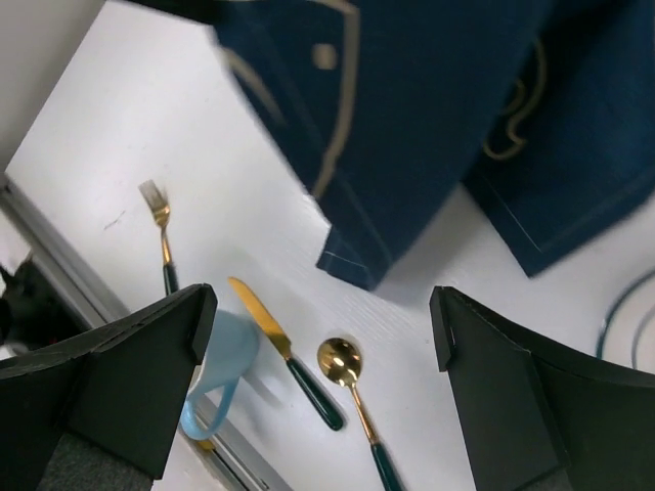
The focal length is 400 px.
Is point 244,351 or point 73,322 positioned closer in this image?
point 244,351

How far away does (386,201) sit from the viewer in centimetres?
24.5

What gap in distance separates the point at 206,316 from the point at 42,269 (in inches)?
21.18

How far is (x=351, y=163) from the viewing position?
0.21 m

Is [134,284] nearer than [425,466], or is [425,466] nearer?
[425,466]

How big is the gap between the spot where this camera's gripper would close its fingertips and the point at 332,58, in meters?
0.10

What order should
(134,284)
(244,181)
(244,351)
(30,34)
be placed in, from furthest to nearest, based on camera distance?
(30,34) → (134,284) → (244,181) → (244,351)

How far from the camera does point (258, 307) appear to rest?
0.43 meters

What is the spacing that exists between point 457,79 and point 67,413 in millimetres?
229

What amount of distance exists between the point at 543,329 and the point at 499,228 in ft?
0.30

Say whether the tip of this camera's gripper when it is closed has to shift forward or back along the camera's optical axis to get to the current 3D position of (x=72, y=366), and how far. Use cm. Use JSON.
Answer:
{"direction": "back", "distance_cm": 7.3}

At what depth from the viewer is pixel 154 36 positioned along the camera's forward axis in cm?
56.5

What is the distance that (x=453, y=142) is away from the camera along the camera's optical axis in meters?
0.25

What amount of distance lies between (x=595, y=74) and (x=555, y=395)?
351 mm

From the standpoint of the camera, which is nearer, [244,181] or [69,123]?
[244,181]

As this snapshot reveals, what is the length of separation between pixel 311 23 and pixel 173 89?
44.2cm

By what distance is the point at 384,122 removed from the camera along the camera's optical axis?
0.21 meters

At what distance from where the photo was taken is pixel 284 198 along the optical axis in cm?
44.3

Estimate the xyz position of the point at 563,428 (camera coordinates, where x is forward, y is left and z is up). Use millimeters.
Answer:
(67, -38, -31)

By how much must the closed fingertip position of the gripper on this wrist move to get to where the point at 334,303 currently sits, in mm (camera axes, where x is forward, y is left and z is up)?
(253, -3, -42)

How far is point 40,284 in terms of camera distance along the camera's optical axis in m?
0.54

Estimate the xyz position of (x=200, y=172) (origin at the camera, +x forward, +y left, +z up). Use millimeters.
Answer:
(492, 168, 86)

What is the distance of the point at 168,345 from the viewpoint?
116mm

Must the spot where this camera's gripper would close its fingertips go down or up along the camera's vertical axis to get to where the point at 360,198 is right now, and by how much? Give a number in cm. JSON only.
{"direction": "up", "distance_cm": 4.4}

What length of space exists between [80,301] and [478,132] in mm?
529

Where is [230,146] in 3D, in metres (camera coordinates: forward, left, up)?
(0.482, 0.127, 0.115)

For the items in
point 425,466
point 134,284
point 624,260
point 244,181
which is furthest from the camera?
point 134,284
